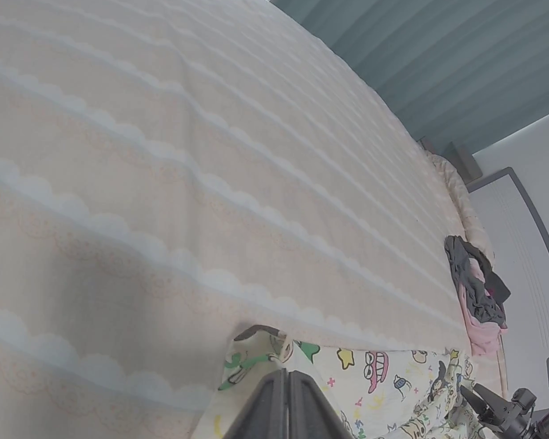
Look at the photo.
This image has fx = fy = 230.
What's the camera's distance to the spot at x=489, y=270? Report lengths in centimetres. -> Looks like 61 centimetres.
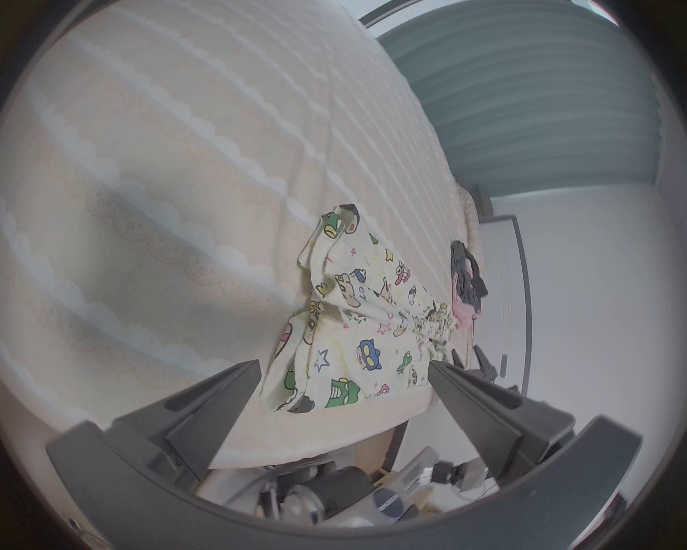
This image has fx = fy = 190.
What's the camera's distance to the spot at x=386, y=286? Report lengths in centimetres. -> Looks like 25 centimetres.
